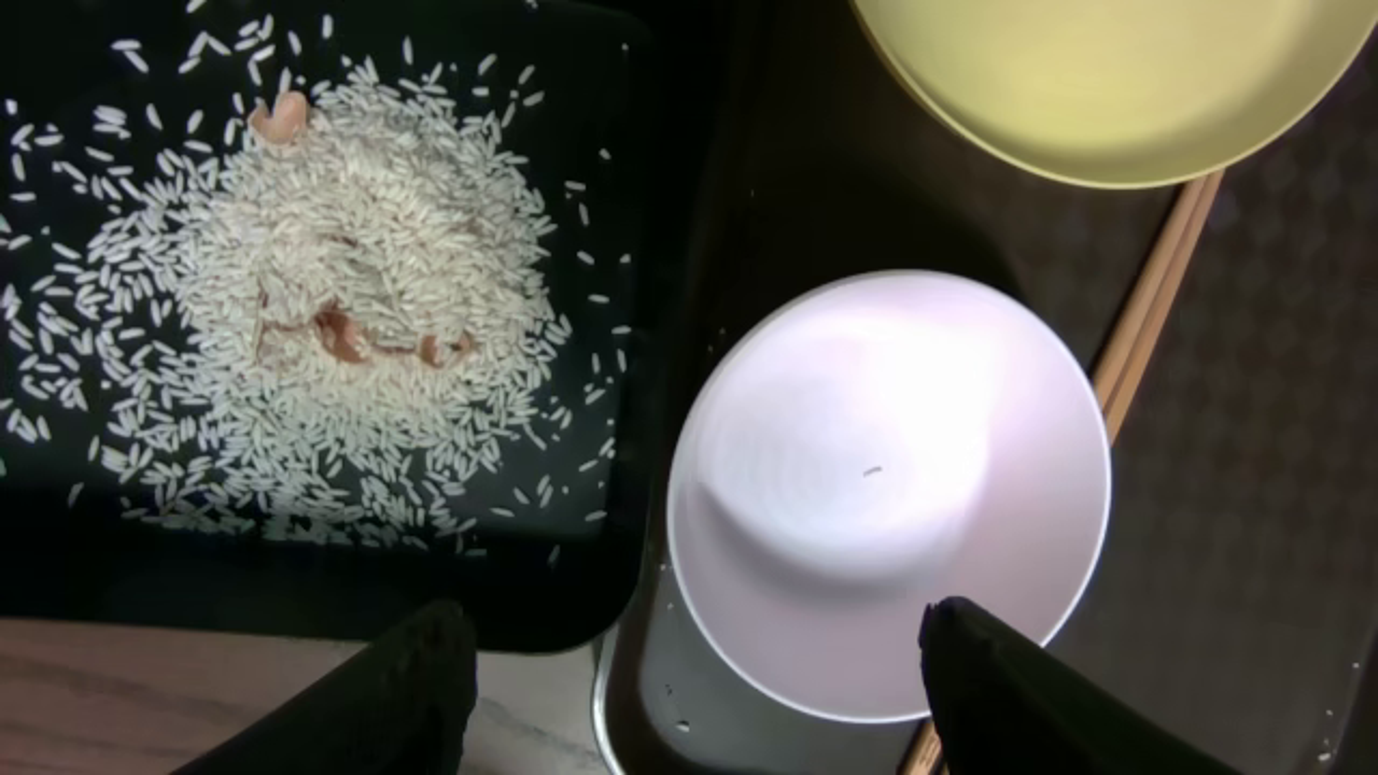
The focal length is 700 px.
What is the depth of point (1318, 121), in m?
0.23
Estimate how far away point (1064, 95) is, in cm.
21.8
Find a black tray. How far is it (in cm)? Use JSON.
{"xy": [102, 569], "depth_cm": 18.4}
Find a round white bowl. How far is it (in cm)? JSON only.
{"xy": [892, 470], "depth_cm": 22.5}
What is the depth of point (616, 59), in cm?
20.2
